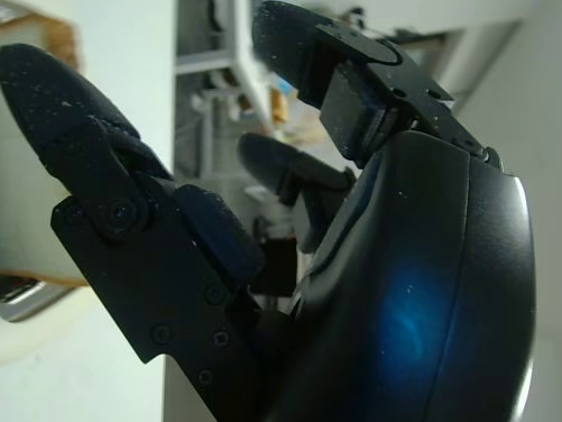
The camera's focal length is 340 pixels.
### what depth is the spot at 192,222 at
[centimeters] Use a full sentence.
The camera is separated from the spot at 192,222 by 7.5 centimeters.

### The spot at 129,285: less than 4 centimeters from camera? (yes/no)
no

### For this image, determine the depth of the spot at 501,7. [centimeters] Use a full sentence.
Relative to the camera, the spot at 501,7 sits at a depth of 242.4 centimeters.

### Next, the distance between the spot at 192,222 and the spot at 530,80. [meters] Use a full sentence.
The distance of the spot at 192,222 from the spot at 530,80 is about 3.359 meters.

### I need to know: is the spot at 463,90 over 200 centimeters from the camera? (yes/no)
yes

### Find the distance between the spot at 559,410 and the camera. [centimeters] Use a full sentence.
Seen from the camera, the spot at 559,410 lies at a depth of 225.1 centimeters.

